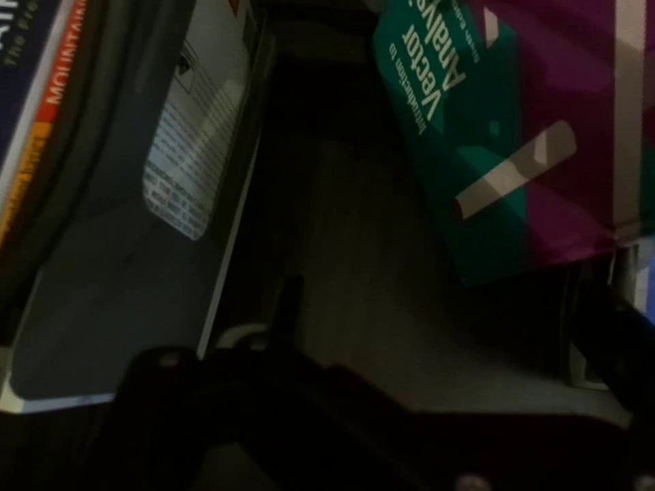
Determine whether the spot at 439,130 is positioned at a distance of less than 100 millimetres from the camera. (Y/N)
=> N
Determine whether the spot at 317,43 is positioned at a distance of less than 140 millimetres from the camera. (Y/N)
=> N
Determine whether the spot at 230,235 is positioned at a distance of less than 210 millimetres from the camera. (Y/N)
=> N
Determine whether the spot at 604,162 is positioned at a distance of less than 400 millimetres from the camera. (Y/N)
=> Y
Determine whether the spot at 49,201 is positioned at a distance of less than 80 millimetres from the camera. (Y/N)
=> N
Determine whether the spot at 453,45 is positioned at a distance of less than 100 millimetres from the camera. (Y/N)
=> N
